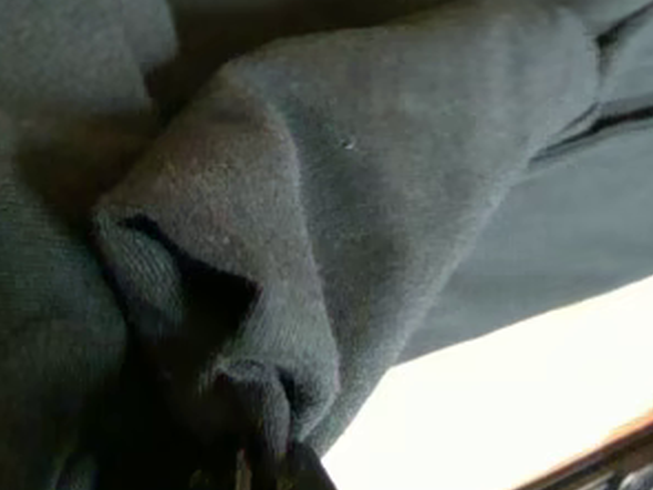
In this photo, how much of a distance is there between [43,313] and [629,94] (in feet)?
0.875

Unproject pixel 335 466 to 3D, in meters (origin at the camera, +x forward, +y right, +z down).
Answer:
(0.381, 0.004, 0.115)

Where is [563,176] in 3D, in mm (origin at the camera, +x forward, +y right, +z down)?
(323, 103, -30)

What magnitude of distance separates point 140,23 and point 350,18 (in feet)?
0.231

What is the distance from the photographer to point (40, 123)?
0.158m

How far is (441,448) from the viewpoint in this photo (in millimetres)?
432

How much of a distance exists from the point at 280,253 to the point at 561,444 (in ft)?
1.483

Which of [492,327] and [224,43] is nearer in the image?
[224,43]

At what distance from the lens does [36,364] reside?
5.28 inches

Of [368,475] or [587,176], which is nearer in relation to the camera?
[587,176]

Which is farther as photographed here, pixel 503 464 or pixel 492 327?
pixel 503 464

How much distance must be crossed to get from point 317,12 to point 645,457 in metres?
0.494

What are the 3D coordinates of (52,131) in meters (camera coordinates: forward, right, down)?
(0.158, -0.063, -0.026)

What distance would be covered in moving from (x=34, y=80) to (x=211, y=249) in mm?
71

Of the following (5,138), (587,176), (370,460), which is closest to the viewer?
(5,138)

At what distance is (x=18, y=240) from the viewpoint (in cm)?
14.2

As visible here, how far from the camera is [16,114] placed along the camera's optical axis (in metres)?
0.156

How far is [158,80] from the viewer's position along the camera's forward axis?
0.189 meters

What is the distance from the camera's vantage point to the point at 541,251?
353 millimetres

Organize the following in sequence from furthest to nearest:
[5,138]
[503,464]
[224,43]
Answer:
[503,464]
[224,43]
[5,138]

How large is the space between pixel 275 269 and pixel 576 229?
26.6 centimetres

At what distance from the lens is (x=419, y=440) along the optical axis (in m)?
0.412

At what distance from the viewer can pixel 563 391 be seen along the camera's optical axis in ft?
1.552
